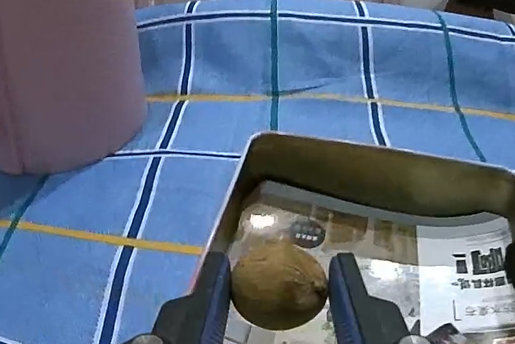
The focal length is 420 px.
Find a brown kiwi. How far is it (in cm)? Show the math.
Pixel: (279, 284)
Opposite edges: (237, 258), (317, 314)
Size in pixels = sqrt((317 - 237)^2 + (314 - 258)^2) = 98 px
Actual size: about 2.8 cm
Depth = focal length * actual size / size in pixels = 420 * 2.8 / 98 = 12.0 cm
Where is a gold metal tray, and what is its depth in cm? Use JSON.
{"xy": [381, 169], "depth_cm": 22.3}
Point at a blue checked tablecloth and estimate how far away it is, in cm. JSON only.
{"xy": [340, 56], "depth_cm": 35.1}
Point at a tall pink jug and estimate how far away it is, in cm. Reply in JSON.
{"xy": [19, 1], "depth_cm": 19.7}
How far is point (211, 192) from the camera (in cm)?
25.3
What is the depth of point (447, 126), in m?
0.32
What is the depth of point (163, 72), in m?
0.36
